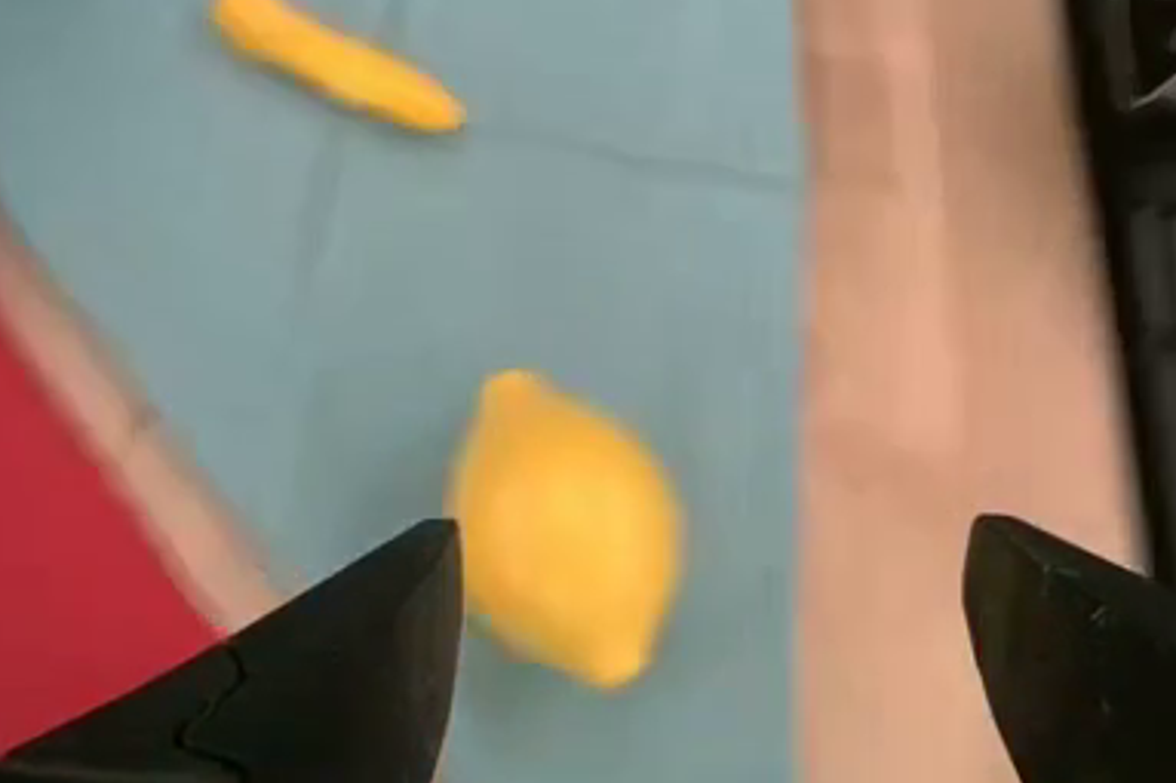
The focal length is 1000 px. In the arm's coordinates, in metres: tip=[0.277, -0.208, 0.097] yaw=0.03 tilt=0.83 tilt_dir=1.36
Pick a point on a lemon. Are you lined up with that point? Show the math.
Lemon: at (566, 526)
Where the gripper would land if lowered straight down: (547, 681)
Gap right in the picture ~ 0.000 m
Gap up in the picture ~ 0.024 m
Picture right, in the arm's axes = (cos(yaw), sin(yaw)) = (cos(0.03), sin(0.03)) = (1.000, 0.030)
Picture up, in the arm's axes = (-sin(yaw), cos(yaw)) = (-0.030, 1.000)
Move = gap right * picture right + gap up * picture up = 0.000 * (1.000, 0.030) + 0.024 * (-0.030, 1.000) = (-0.001, 0.024) m
Goal = tip + move = (0.277, -0.208) + (-0.001, 0.024) = (0.276, -0.184) m
Distance to move = sqrt((-0.001)**2 + 0.024**2) = 0.024 m
Lined up (within 0.02 m)? 0.024 >= 0.02, so no
